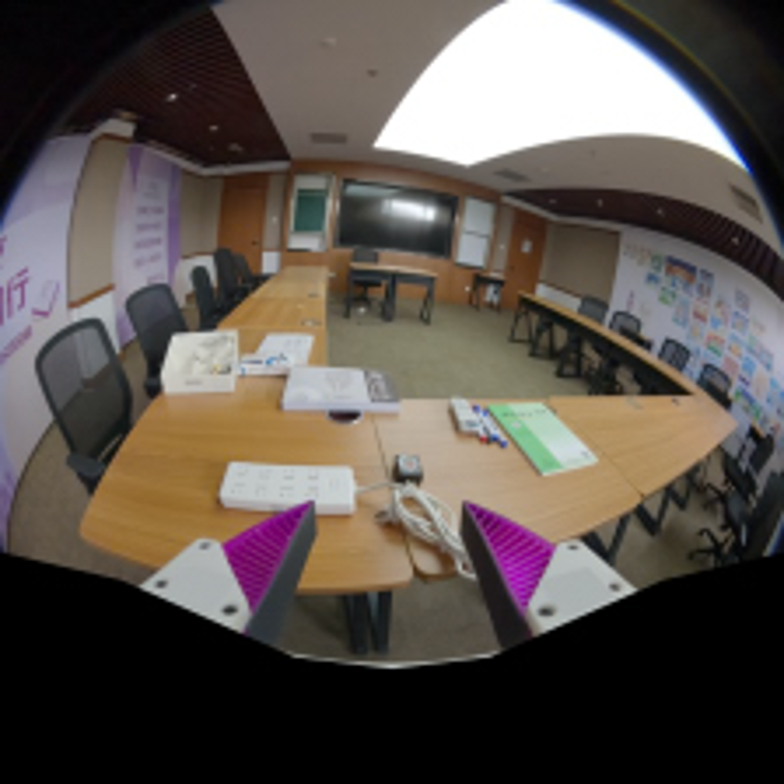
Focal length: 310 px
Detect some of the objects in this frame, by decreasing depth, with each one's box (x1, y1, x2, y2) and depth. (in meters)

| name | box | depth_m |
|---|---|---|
| wooden door | [500, 210, 546, 308] | 6.027 |
| black display screen | [336, 178, 458, 259] | 5.093 |
| wooden door | [217, 178, 266, 273] | 4.365 |
| black office chair | [350, 248, 385, 308] | 4.285 |
| wooden desk | [343, 262, 438, 322] | 3.841 |
| black office chair | [556, 298, 609, 378] | 3.808 |
| black office chair | [588, 312, 640, 396] | 2.860 |
| black office chair | [214, 248, 252, 312] | 2.342 |
| black office chair | [189, 266, 228, 332] | 1.943 |
| black office chair | [126, 284, 189, 399] | 1.187 |
| thick white book | [280, 368, 399, 413] | 0.766 |
| green book | [486, 402, 598, 476] | 0.733 |
| white box | [161, 329, 238, 396] | 0.702 |
| wooden desk | [374, 399, 640, 581] | 0.591 |
| white power strip | [220, 462, 357, 514] | 0.435 |

